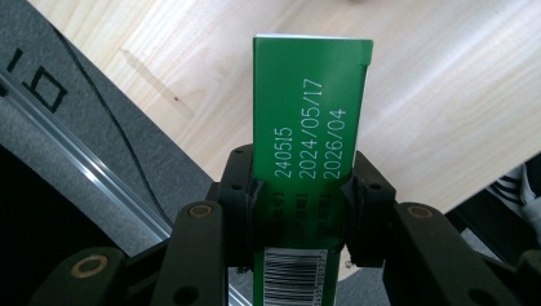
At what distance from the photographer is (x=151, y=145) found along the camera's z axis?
980 mm

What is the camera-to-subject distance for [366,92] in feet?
0.781

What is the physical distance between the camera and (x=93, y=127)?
991 millimetres

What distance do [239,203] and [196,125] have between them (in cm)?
20.4

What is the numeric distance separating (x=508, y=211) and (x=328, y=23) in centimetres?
36.9

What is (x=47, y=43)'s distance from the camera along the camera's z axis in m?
0.918

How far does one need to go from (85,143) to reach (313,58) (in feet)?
3.831

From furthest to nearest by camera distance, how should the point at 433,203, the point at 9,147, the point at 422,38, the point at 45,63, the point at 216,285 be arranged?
the point at 9,147
the point at 45,63
the point at 433,203
the point at 422,38
the point at 216,285

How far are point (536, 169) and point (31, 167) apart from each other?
1430 millimetres

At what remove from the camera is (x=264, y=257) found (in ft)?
0.293

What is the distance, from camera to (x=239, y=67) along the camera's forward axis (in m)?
0.246

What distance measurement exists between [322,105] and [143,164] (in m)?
1.049

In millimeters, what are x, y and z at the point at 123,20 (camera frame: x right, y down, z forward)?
(-131, -119, 248)

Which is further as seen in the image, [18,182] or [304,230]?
[18,182]

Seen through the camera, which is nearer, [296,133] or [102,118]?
[296,133]

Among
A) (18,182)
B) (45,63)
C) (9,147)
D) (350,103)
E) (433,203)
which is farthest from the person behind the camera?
(9,147)

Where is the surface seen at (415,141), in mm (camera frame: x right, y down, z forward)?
(127, -10, 245)

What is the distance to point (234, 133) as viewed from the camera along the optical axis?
0.868 feet

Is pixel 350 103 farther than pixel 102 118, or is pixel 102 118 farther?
pixel 102 118

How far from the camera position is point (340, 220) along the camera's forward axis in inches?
3.36

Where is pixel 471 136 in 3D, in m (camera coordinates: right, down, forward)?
(0.172, -0.014, 0.238)

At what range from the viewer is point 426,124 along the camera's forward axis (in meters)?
0.239
